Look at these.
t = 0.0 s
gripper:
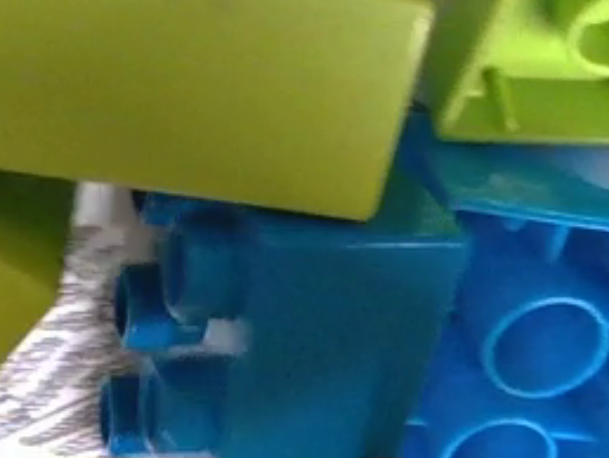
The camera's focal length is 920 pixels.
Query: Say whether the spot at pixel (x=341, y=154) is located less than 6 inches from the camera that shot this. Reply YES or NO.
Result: YES
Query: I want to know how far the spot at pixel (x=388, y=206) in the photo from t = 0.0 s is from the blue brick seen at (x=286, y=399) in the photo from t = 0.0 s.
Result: 0.8 inches
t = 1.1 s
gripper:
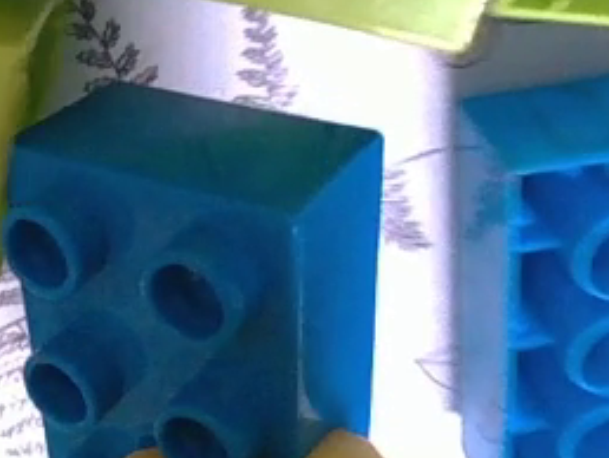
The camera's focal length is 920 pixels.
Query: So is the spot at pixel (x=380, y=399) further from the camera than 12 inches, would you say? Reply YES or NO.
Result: NO
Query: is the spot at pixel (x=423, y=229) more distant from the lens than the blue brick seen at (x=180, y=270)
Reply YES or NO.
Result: YES
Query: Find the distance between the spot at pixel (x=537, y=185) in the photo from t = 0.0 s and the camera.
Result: 3.7 inches
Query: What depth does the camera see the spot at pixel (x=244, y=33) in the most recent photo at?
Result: 4.6 inches
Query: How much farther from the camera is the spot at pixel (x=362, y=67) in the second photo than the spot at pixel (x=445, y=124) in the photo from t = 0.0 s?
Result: 1.1 inches
